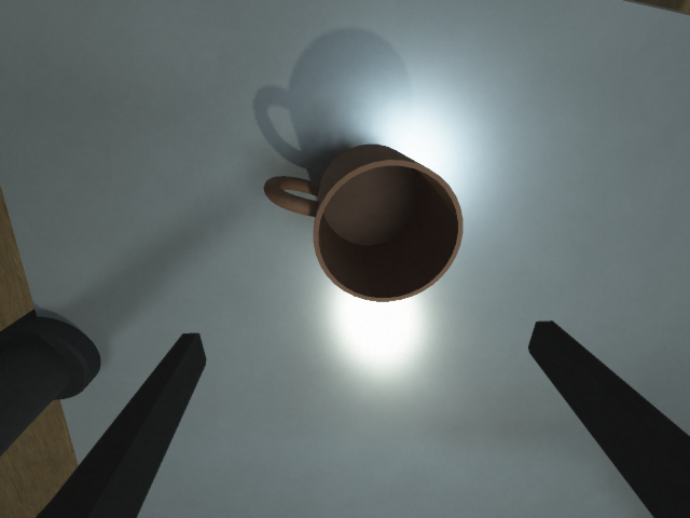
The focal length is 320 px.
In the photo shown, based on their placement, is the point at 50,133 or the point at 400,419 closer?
the point at 50,133

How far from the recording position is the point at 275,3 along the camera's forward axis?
0.717ft

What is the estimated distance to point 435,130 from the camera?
10.09 inches

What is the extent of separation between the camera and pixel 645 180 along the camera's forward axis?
0.28 meters

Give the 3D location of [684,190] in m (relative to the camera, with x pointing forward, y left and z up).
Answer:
(0.287, -0.301, 0.061)

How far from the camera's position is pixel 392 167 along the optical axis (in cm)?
26.3

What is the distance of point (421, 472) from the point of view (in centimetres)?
43.4

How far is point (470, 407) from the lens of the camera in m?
0.39

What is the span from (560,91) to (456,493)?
507 mm

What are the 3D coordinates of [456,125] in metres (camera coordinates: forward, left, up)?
(0.256, -0.088, 0.105)

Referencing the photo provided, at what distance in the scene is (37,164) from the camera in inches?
9.96

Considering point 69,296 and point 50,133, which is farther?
point 69,296

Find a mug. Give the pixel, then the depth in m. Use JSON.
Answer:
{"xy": [377, 222], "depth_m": 0.282}

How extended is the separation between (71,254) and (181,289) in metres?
0.10

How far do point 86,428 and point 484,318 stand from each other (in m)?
0.46

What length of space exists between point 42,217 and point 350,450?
1.328 feet

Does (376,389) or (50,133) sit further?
(376,389)

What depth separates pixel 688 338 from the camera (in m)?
0.36
